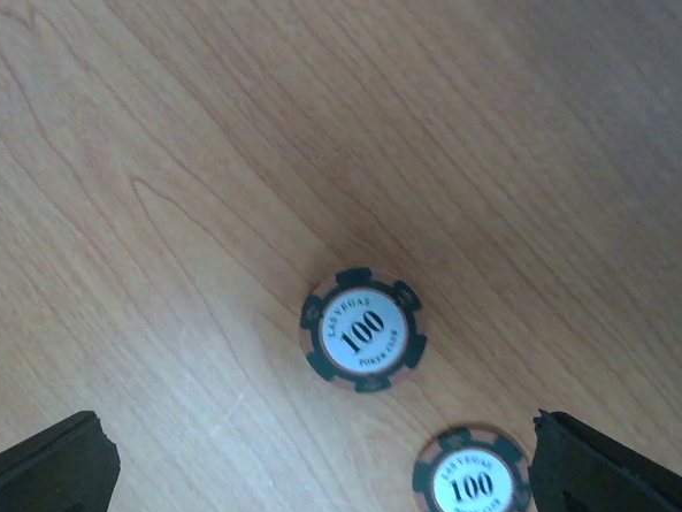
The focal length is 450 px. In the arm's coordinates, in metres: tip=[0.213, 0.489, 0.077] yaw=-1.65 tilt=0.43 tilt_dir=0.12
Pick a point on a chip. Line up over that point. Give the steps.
Chip: pixel (361, 338)
Spot straight below the gripper: (334, 378)
Error right in the picture: about 0.008 m
Error up in the picture: about 0.013 m
Picture right, in the arm's axes = (cos(yaw), sin(yaw)) = (cos(-1.65), sin(-1.65)) = (-0.079, -0.997)
Picture up, in the arm's axes = (-sin(yaw), cos(yaw)) = (0.997, -0.079)
Move = error right * picture right + error up * picture up = 0.008 * (-0.079, -0.997) + 0.013 * (0.997, -0.079) = (0.012, -0.009) m
Goal = tip + move = (0.213, 0.489) + (0.012, -0.009) = (0.225, 0.480) m
Length of the move = sqrt(0.012^2 + (-0.009)^2) = 0.015 m
Lined up to begin with (within 0.02 m)? 0.015 < 0.02, so yes
